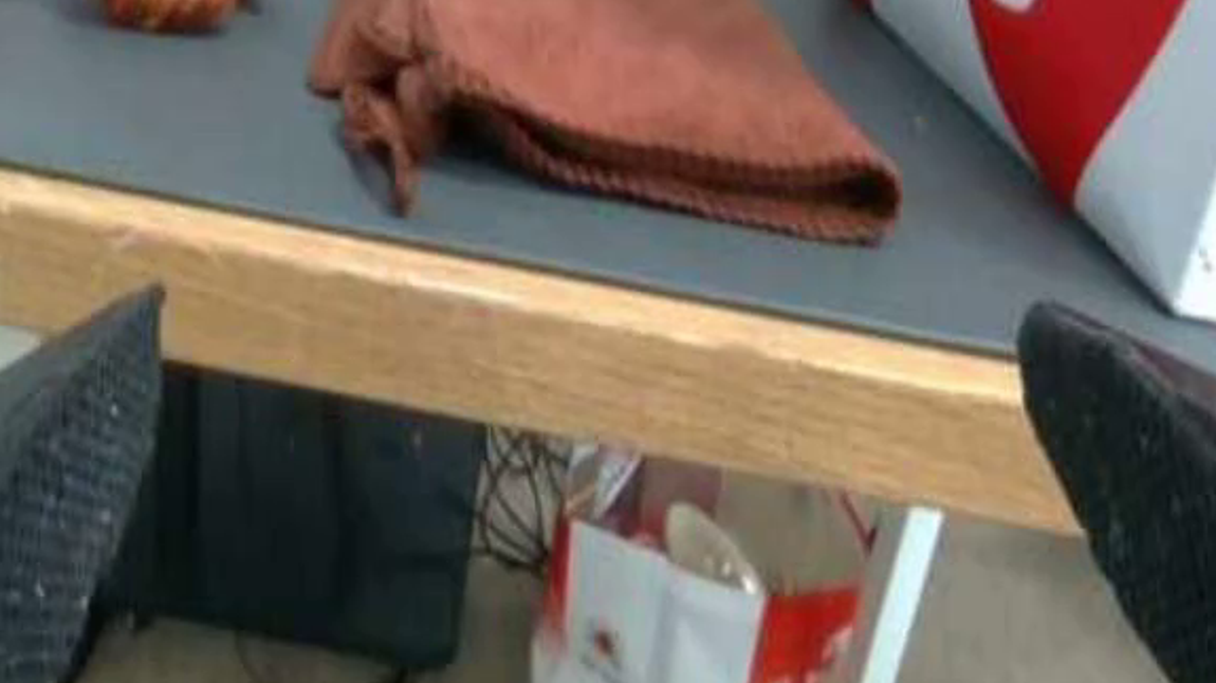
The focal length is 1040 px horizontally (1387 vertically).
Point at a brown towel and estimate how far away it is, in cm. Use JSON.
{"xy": [578, 34], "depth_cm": 29.9}
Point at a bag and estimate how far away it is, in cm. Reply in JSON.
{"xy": [677, 679], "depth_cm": 96.0}
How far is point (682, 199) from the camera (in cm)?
23.7
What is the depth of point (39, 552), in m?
0.093
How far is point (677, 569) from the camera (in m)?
0.935
